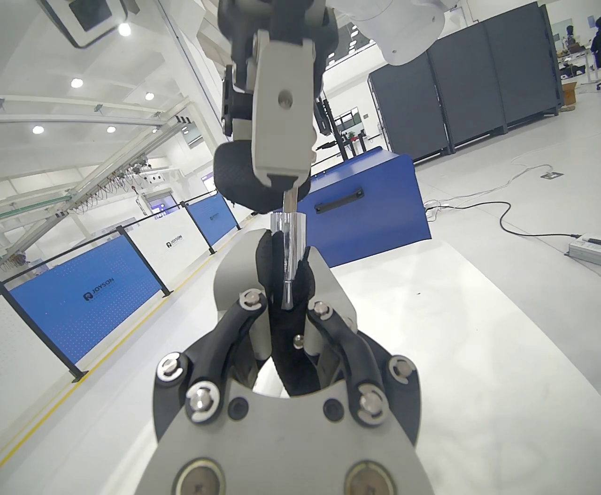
Which one's nearer, the surface at <492, 90> or the surface at <318, 14>?
the surface at <318, 14>
Find the real distance, not the image one, between the surface at <492, 90> and the surface at <166, 335>.
~5.23 m
If I'm looking through this camera, how far away is the surface at <196, 49>?
~4.08 m
